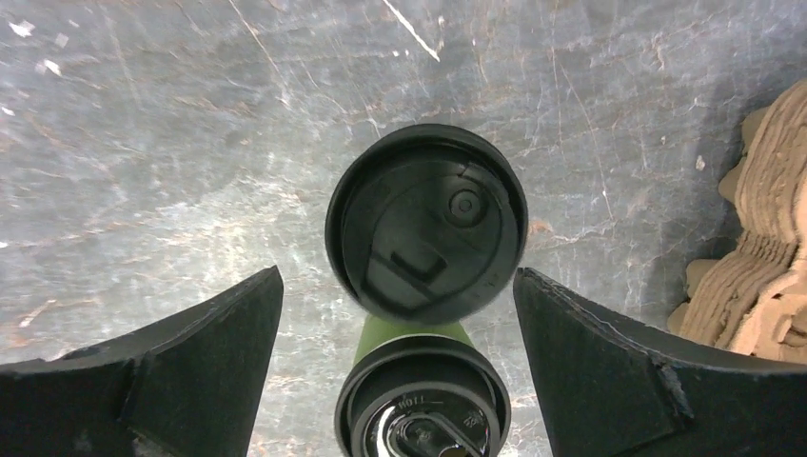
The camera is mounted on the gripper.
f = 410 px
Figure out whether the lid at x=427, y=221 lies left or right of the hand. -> right
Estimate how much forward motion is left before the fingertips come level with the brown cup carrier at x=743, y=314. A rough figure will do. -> 3 cm
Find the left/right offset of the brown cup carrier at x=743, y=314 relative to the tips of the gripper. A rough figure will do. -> right: 20 cm
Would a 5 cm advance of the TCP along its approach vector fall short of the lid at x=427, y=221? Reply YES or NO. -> NO
